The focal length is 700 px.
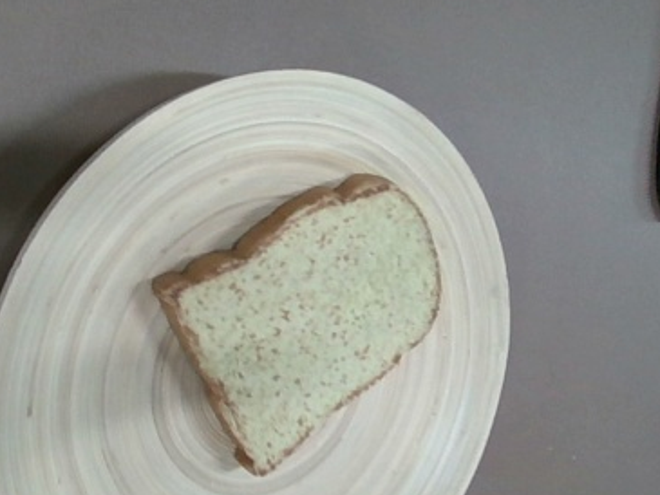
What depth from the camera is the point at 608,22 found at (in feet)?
1.730

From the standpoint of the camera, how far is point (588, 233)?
551 mm

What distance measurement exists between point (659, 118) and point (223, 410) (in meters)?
0.440

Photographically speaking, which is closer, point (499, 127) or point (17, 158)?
point (17, 158)

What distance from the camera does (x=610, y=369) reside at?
1.963ft

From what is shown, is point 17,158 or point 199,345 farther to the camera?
point 199,345

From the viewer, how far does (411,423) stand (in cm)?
41.9

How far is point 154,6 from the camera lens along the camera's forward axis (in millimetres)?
316

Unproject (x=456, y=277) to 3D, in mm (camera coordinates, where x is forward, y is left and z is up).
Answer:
(407, -71, -18)

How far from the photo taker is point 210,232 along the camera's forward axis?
0.325 metres

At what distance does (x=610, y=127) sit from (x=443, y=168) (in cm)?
22.7

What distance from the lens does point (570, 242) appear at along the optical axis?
1.762ft

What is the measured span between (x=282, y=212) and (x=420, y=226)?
0.077 metres

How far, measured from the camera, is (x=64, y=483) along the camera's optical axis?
0.285 metres

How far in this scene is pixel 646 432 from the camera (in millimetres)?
657

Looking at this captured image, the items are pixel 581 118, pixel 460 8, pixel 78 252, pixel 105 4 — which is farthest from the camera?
pixel 581 118

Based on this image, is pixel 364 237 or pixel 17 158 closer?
pixel 17 158

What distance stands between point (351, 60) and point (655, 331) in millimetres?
409

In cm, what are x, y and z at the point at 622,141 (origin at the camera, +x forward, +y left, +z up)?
(56.1, -22.1, 7.8)

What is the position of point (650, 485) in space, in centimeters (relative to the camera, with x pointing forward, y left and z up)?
(67.9, -30.9, -23.0)

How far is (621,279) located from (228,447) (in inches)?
14.98

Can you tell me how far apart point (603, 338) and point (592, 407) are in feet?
0.194

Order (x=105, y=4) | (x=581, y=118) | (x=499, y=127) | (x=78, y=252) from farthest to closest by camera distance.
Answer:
(x=581, y=118) → (x=499, y=127) → (x=105, y=4) → (x=78, y=252)
